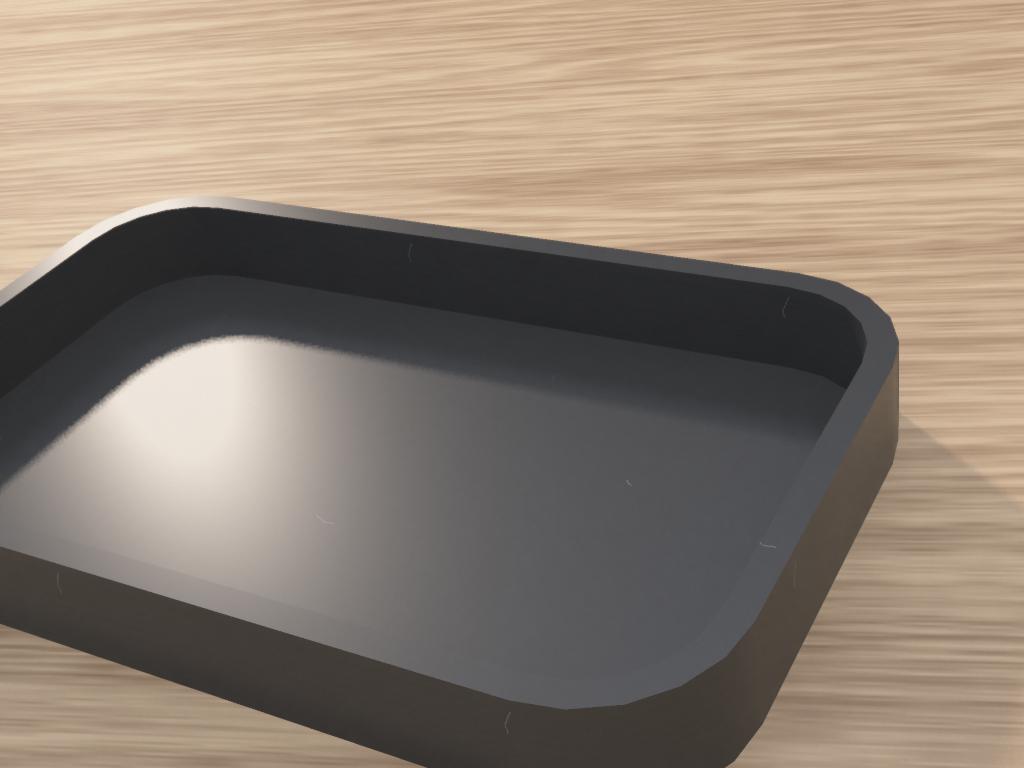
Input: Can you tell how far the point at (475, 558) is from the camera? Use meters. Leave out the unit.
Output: 0.308
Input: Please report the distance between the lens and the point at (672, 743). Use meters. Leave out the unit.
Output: 0.247
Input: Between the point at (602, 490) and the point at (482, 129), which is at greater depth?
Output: point at (482, 129)
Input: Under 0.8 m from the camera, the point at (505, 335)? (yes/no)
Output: Yes.
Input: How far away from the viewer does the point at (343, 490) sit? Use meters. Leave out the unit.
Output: 0.334
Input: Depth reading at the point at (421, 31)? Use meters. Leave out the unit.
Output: 0.578
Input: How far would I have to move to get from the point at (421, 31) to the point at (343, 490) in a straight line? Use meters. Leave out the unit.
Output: 0.293
